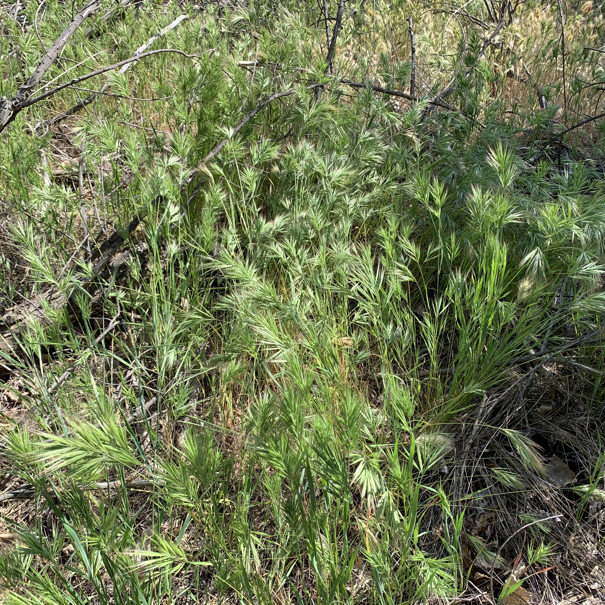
Along the camera's viewing axis, the point at <460, 456> is 1.29 m out.
The z-distance from the camera to the dead wood stick at <96, 72> is 1.48 m.
From the camera's viewpoint, the farther of the point at <561, 404> and the point at <8, 274> is the point at <8, 274>.
In this image, the depth of the point at <488, 503> is roughly 1.28 m.
